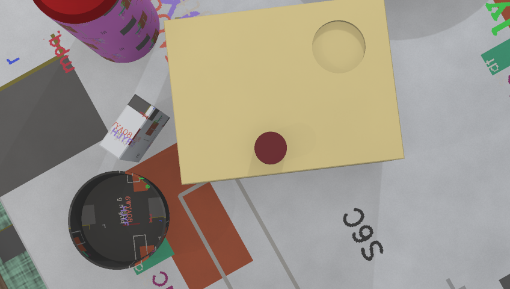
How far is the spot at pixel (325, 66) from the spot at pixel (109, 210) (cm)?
18.5
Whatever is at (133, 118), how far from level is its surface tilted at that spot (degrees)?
0
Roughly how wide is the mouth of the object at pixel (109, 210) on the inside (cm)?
6.3
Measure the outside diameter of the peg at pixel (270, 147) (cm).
1.9
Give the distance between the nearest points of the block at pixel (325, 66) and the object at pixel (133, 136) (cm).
1.2
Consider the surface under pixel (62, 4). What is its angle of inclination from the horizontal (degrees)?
0
